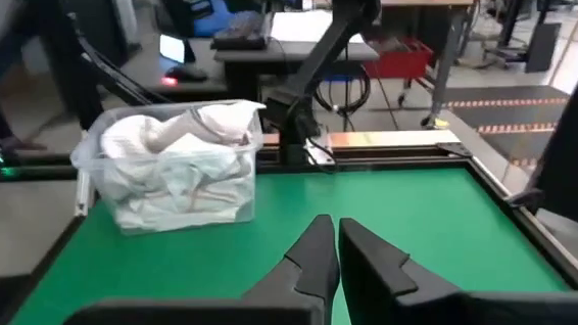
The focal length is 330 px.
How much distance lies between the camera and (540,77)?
367.7 cm

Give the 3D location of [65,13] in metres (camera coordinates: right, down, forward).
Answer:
(-0.336, -0.224, 0.516)

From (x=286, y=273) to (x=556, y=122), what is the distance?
136.09 inches

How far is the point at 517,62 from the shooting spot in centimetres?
403.7

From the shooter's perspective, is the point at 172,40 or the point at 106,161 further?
the point at 172,40

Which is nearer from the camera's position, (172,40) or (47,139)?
(172,40)

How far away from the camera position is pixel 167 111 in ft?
1.877

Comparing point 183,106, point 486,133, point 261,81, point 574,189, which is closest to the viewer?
point 183,106

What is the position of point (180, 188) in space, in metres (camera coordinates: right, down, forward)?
(-0.158, 0.038, 0.489)

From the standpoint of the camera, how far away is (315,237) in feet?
0.278

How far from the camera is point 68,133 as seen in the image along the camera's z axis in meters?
2.749

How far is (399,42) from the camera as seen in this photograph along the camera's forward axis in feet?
8.307

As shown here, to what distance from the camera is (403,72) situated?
249.4 cm

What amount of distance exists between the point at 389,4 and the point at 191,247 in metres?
2.082

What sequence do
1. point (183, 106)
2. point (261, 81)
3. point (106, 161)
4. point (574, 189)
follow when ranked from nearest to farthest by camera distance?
1. point (106, 161)
2. point (183, 106)
3. point (261, 81)
4. point (574, 189)

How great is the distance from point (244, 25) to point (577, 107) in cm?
153.3

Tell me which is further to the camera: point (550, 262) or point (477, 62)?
point (477, 62)

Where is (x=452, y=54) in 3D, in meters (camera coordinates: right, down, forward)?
(1.196, -0.785, 2.356)

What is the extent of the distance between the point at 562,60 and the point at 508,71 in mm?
539

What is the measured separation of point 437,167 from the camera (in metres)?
0.675

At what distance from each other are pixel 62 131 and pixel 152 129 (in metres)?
2.800

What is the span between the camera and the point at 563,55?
3.438m

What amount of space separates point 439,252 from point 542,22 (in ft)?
14.526
